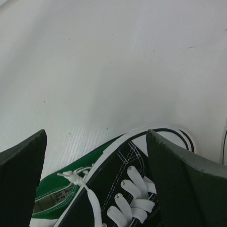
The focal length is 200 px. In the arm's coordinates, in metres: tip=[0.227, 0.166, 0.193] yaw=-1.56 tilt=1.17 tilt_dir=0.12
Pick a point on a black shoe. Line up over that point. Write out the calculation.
Black shoe: at (124, 182)
Going straight down, the gripper lands at: (115, 145)
Error right in the image ≈ 0.011 m
Error up in the image ≈ -0.040 m
Image right, in the arm's axes = (cos(yaw), sin(yaw)) = (cos(-1.56), sin(-1.56)) = (0.011, -1.000)
Image up, in the arm's axes = (-sin(yaw), cos(yaw)) = (1.000, 0.011)
Move = error right × image right + error up × image up = 0.011 × (0.011, -1.000) + (-0.040) × (1.000, 0.011) = (-0.040, -0.011) m
Target = tip + move = (0.227, 0.166) + (-0.040, -0.011) = (0.187, 0.155) m
Distance to move = √((-0.040)² + (-0.011)²) = 0.041 m
Lined up already (within 0.02 m)? 0.041 ≥ 0.02, so no
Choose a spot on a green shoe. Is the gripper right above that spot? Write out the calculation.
Green shoe: at (64, 187)
Going straight down, the gripper lands at: (115, 145)
Error right in the image ≈ -0.081 m
Error up in the image ≈ -0.052 m
Image right, in the arm's axes = (cos(yaw), sin(yaw)) = (cos(-1.56), sin(-1.56)) = (0.011, -1.000)
Image up, in the arm's axes = (-sin(yaw), cos(yaw)) = (1.000, 0.011)
Move = error right × image right + error up × image up = -0.081 × (0.011, -1.000) + (-0.052) × (1.000, 0.011) = (-0.053, 0.080) m
Target = tip + move = (0.227, 0.166) + (-0.053, 0.080) = (0.174, 0.246) m
Distance to move = √((-0.053)² + 0.080²) = 0.096 m
Lined up (within 0.02 m)? 0.096 ≥ 0.02, so no
